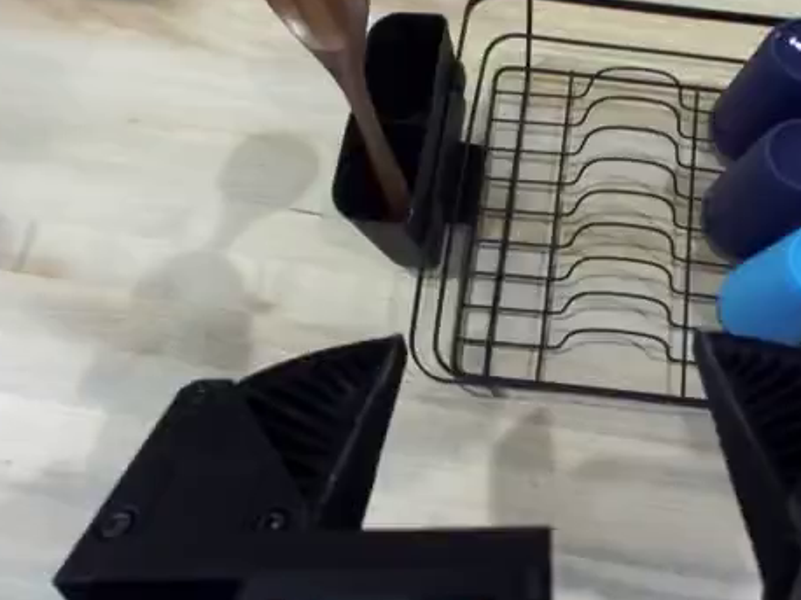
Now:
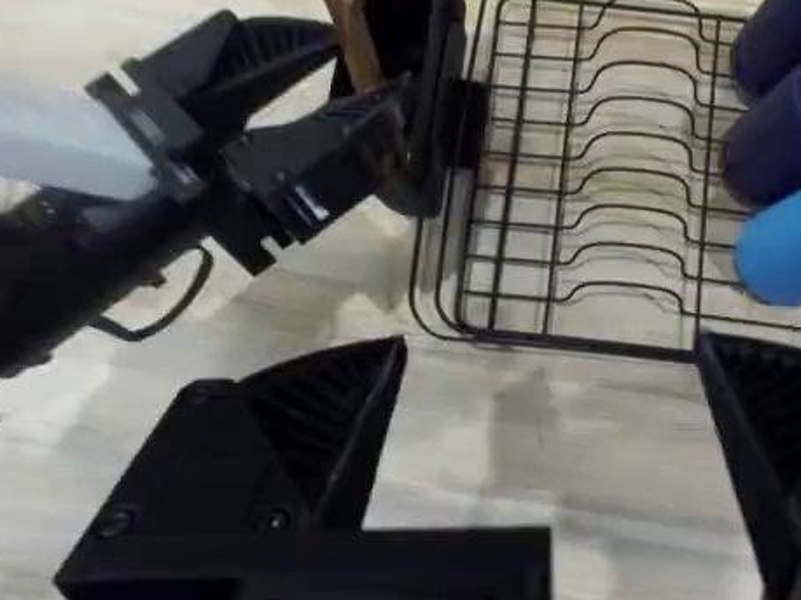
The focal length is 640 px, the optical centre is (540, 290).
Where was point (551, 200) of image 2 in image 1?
[544, 253]
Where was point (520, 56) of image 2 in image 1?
[514, 122]
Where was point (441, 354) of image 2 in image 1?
[436, 400]
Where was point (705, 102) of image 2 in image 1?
[687, 164]
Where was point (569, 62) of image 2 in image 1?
[560, 127]
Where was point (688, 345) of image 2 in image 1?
[675, 389]
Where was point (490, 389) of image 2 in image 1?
[483, 434]
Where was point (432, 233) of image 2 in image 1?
[432, 283]
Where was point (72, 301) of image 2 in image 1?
moved
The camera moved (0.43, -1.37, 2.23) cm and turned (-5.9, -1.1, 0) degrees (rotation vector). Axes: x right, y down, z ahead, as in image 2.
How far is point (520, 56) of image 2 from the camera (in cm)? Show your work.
Match in image 1: (514, 122)
Lens distortion: small
With the camera's turn undone = (514, 122) rotated by (5.9, 1.1, 0) degrees = (526, 49)
Shift in y = 49 - 56 = -7 px, too small to triangulate
Depth by eye ≈ 51.7 cm
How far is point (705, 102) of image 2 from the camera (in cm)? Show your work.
Match in image 1: (687, 164)
Lens distortion: small
With the camera's turn undone = (687, 164) rotated by (5.9, 1.1, 0) degrees = (704, 93)
Shift in y = 93 - 102 = -9 px, too small to triangulate
Depth by eye ≈ 51.2 cm
